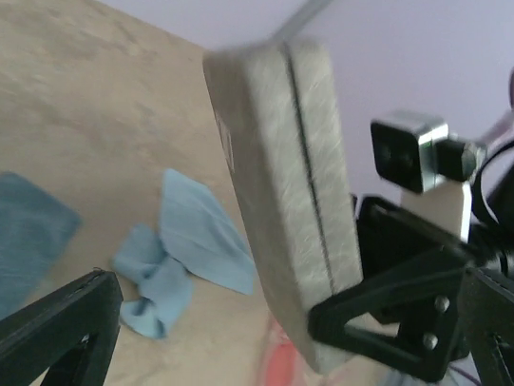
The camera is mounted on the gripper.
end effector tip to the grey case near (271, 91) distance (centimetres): 7.0
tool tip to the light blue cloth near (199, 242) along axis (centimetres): 26.8
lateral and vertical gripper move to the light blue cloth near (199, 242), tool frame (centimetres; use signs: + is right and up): -10.0, -19.7
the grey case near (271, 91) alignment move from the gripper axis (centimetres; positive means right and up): -0.7, 3.6
